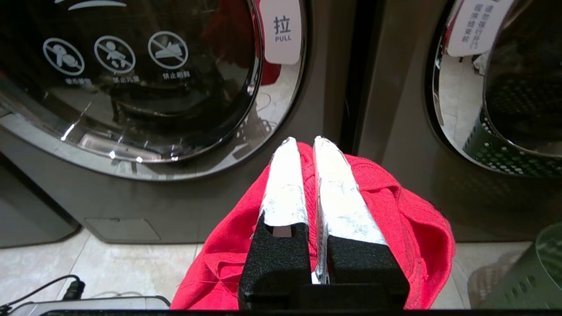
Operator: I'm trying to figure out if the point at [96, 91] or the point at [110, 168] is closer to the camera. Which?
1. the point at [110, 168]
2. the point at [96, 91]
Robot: 2. the point at [96, 91]
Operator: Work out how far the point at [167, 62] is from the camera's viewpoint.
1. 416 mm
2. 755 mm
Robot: 1. 416 mm
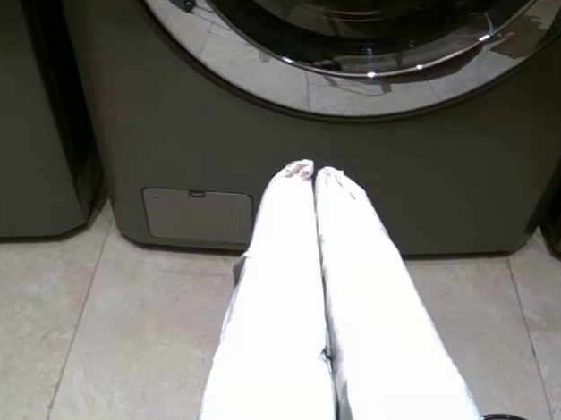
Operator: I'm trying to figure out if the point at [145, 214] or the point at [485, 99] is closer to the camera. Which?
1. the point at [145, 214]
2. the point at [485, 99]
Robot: 2. the point at [485, 99]
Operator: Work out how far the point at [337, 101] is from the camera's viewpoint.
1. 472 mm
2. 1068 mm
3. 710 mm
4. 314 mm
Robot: 3. 710 mm
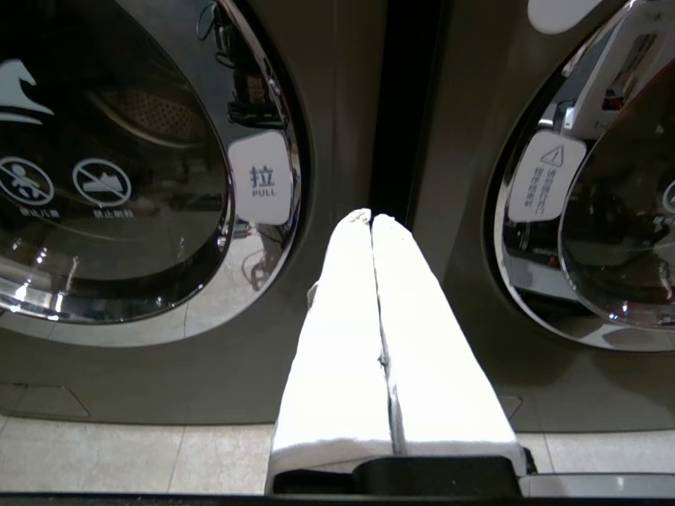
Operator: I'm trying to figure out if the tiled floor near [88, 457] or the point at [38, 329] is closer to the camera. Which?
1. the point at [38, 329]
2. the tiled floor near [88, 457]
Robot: 1. the point at [38, 329]
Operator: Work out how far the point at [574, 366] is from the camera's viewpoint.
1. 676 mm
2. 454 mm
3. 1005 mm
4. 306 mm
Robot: 1. 676 mm
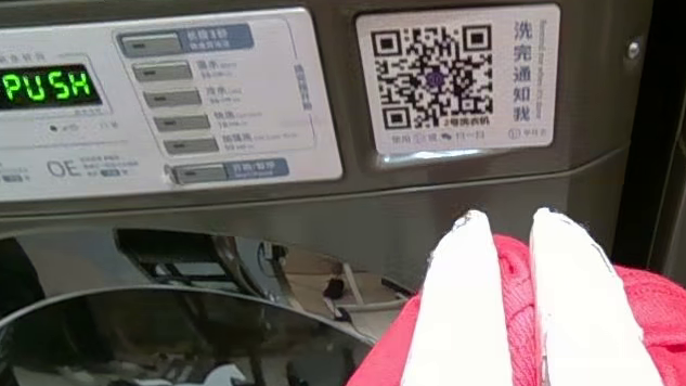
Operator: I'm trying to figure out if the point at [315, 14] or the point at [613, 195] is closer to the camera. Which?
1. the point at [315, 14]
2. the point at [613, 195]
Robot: 1. the point at [315, 14]
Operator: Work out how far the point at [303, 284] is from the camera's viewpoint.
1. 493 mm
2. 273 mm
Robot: 1. 493 mm
